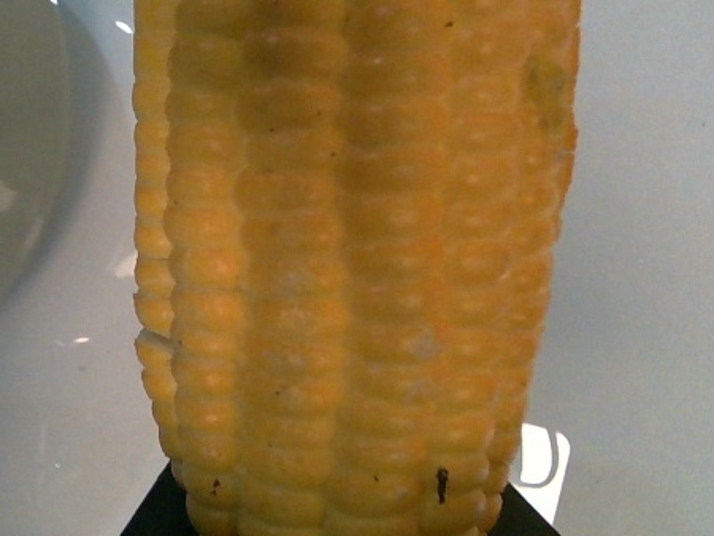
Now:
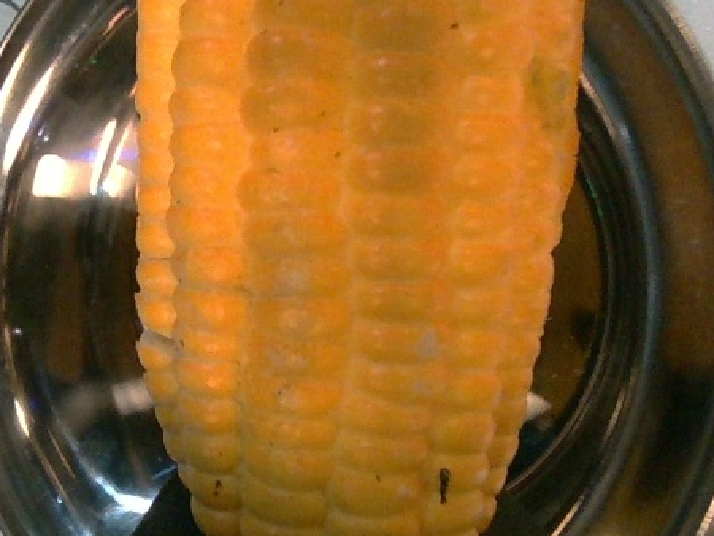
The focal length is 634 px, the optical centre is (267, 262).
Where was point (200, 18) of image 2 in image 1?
moved
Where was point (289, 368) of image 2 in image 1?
moved
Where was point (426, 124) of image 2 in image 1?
moved
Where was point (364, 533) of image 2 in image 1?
moved
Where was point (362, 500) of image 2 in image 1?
moved
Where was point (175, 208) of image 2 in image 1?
moved
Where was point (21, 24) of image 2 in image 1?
out of view
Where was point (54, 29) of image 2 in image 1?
out of view
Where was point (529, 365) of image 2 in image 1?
on the gripper
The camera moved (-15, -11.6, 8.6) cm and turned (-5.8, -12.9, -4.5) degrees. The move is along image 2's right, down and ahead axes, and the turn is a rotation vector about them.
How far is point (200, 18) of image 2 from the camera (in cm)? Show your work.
Same point in image 1: it moved, so can't triangulate
Depth by eye ≈ 6.2 cm
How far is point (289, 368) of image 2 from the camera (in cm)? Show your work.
Same point in image 1: it moved, so can't triangulate
Depth by eye ≈ 6.1 cm
